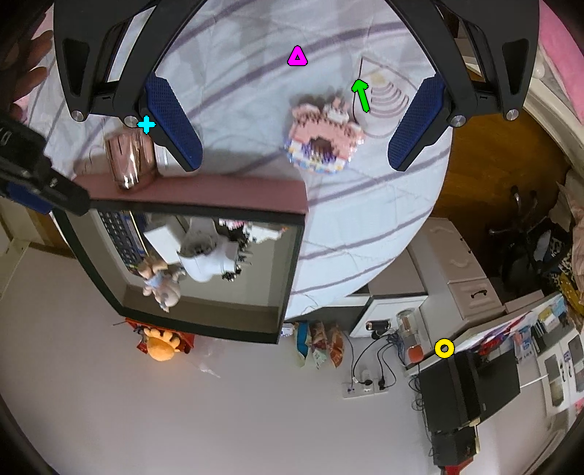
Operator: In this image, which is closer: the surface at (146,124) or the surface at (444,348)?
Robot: Pretty sure it's the surface at (146,124).
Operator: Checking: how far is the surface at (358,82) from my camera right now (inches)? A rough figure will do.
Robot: 5 inches or so.
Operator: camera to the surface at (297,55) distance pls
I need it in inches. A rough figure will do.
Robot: I'd say 5 inches.
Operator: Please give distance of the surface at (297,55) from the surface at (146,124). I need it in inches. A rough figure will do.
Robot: Just about 5 inches.
